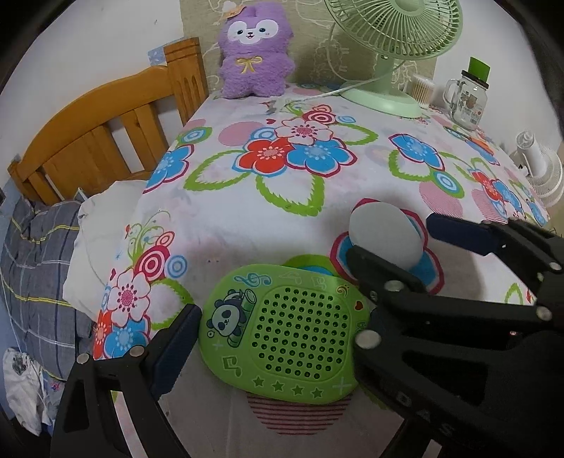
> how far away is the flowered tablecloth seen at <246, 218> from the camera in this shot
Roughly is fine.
155 millimetres.
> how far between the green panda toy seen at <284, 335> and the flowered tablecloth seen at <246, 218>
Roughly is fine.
88 millimetres.
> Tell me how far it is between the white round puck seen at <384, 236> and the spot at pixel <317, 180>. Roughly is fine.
81 millimetres.
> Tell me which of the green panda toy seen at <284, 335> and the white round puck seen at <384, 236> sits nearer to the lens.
The green panda toy.
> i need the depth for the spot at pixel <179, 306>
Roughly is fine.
118 millimetres.
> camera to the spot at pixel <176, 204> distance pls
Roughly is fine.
167 millimetres.
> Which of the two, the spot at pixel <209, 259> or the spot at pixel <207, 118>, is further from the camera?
The spot at pixel <207, 118>.
